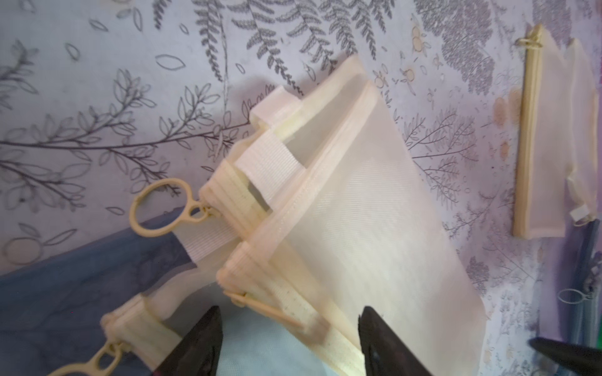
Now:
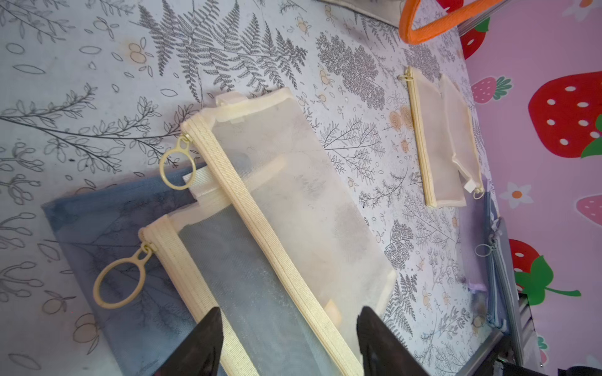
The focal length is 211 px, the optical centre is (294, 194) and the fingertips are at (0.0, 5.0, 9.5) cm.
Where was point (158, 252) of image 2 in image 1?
[135, 351]
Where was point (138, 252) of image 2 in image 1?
[99, 354]
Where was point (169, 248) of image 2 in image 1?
[151, 344]
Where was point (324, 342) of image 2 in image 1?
out of view
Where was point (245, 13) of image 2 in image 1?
out of view
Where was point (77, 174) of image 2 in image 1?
[8, 215]
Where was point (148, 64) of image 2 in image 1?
[135, 5]
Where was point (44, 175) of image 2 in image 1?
out of view
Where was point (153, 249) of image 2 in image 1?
[125, 350]
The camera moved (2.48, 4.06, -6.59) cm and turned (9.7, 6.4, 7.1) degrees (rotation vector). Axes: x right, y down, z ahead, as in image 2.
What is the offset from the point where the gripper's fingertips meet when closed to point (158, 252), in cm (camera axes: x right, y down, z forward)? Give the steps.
In image 1: (135, 351)
Lens distortion: small
Without the rotation = (135, 351) rotated by (-9.7, -6.4, -7.1) degrees = (89, 465)
Disparity in y = 465 − 252 = 213 px
Pixels from centre = 465 − 194 = 271 px
Depth = (focal length × move down − pixels from centre × move ahead) / disparity = (211 × 4.06 − 271 × (-6.59)) / 213 = (856.66 − (-1785.89)) / 213 = 2642.55 / 213 = 12.4 cm
Right of the camera ≈ -8.0 cm
Down from the camera ≈ 3.1 cm
Offset = (right, down, depth) − fingertips = (-8.0, 3.1, 12.4) − (0.0, 5.0, 9.5) = (-8.0, -1.9, 2.9) cm
Between the fingers? no
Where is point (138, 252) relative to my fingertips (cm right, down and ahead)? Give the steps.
In image 1: (99, 354)
Lens distortion: small
Without the rotation = (99, 354) rotated by (-9.7, -6.4, -7.1) degrees = (36, 483)
Disparity in y = 483 − 252 = 231 px
Pixels from centre = 483 − 194 = 289 px
Depth = (focal length × move down − pixels from centre × move ahead) / disparity = (211 × 4.06 − 289 × (-6.59)) / 231 = (856.66 − (-1904.51)) / 231 = 2761.17 / 231 = 12.0 cm
Right of the camera ≈ -8.9 cm
Down from the camera ≈ 3.0 cm
Offset = (right, down, depth) − fingertips = (-8.9, 3.0, 12.0) − (0.0, 5.0, 9.5) = (-8.9, -2.0, 2.5) cm
Between the fingers? no
